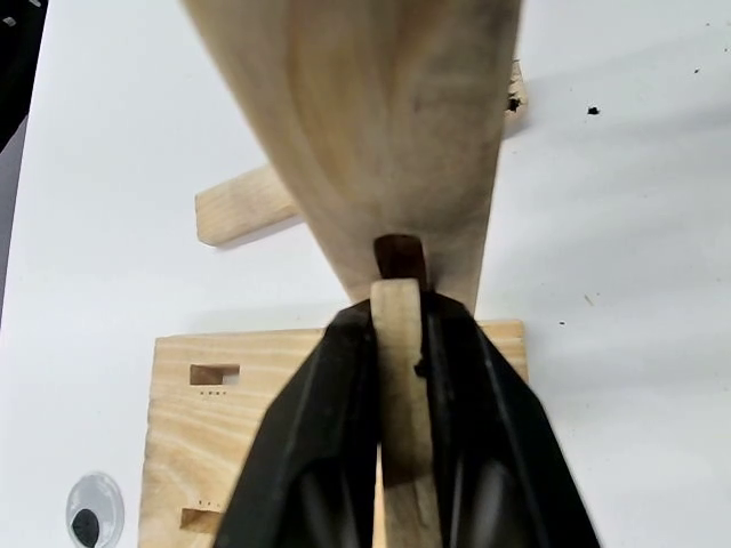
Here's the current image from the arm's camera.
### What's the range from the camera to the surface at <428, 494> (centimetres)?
~7.0 centimetres

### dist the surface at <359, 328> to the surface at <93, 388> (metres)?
~0.302 metres

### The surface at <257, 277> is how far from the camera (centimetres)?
~23.9 centimetres

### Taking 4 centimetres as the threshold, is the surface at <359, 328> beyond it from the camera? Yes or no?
yes

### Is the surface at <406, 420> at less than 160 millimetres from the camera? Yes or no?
yes

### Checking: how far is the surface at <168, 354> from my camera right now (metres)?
~0.213 metres

